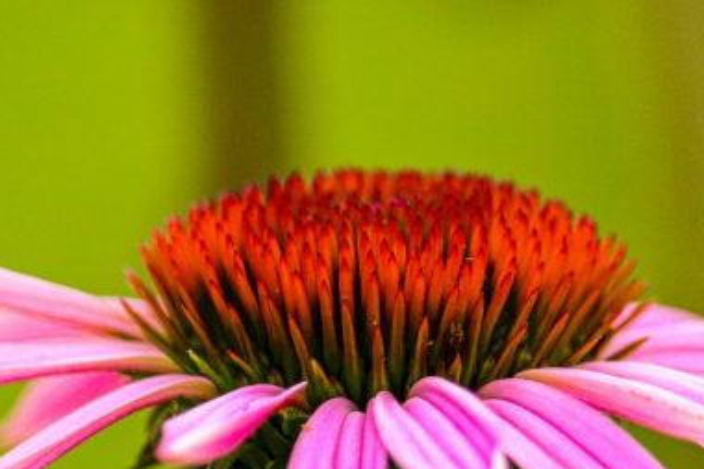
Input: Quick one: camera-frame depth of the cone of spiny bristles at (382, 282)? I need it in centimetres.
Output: 14.1 centimetres
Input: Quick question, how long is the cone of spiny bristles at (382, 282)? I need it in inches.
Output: 1.3 inches
